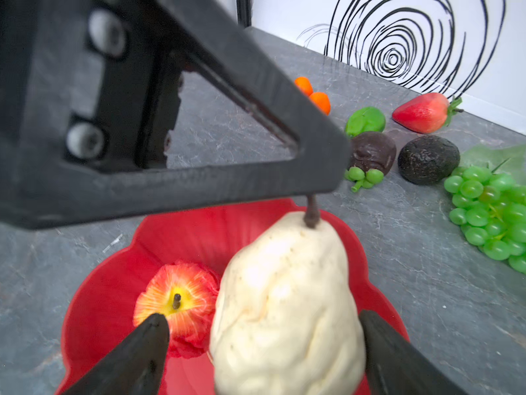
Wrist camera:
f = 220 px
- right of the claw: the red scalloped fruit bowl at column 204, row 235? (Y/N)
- N.
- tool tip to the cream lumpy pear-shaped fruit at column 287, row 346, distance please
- Approximately 0.030 m.
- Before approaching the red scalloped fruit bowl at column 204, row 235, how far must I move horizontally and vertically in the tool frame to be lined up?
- Left by 0.059 m, then down by 0.055 m.
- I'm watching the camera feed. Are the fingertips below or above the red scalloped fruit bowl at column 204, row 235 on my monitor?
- Below.
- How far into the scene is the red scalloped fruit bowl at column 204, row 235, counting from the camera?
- Approximately 0.238 m.
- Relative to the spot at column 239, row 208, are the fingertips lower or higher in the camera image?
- Lower.
